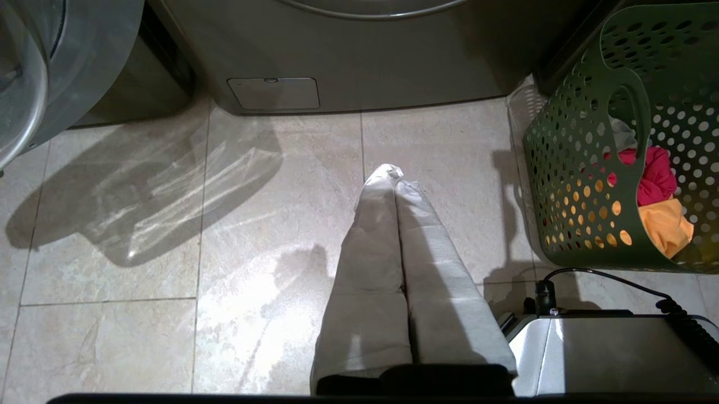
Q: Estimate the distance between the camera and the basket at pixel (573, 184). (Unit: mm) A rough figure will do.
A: Approximately 586 mm.
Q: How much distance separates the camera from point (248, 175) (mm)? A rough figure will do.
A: Approximately 764 mm.
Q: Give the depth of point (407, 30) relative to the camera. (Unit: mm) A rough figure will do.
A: Approximately 569 mm.
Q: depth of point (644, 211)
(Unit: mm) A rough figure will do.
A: Approximately 625 mm.
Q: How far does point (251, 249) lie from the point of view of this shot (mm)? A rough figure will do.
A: Approximately 726 mm.
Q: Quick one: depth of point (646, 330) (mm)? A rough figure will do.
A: Approximately 465 mm.
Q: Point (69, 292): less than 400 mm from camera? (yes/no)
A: No.
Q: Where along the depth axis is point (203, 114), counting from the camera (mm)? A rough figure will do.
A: Approximately 794 mm.
